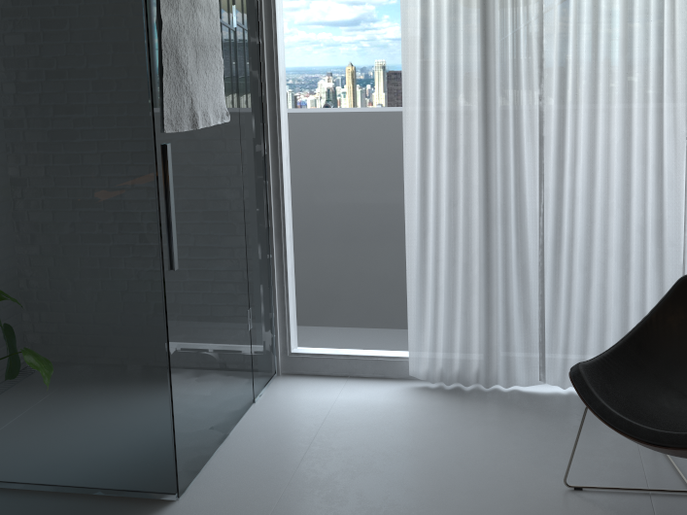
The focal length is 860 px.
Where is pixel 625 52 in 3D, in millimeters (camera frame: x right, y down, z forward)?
(1185, -857, 3502)

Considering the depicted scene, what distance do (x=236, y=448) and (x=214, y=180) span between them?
1.08 m

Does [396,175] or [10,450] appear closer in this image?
[10,450]

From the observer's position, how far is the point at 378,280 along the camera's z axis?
4.15 m

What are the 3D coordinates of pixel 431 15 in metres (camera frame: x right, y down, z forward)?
(0.39, -1.07, 3.70)

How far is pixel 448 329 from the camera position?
3.98 meters

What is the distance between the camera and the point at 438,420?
147 inches

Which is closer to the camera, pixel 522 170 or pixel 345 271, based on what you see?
pixel 522 170

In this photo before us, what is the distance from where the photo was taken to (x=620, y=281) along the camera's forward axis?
376 centimetres

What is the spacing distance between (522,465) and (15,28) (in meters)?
2.40

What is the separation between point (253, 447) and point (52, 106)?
1.55m

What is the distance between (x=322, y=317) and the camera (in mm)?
4259

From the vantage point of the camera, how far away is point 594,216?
3.72 metres

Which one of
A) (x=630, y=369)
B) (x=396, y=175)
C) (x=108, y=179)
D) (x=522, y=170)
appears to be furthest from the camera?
(x=396, y=175)

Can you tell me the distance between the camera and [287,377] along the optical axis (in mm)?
4268

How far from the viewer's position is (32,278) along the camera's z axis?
3.11 metres

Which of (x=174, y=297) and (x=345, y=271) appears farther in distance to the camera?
(x=345, y=271)

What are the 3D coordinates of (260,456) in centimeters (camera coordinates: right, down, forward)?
(-32, 78, 348)

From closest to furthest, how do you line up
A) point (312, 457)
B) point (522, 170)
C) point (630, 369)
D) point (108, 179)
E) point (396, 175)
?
1. point (108, 179)
2. point (630, 369)
3. point (312, 457)
4. point (522, 170)
5. point (396, 175)

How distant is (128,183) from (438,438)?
1612 mm

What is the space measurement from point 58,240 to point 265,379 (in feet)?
4.62

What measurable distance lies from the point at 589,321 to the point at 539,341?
24cm

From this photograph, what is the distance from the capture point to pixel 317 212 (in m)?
4.13
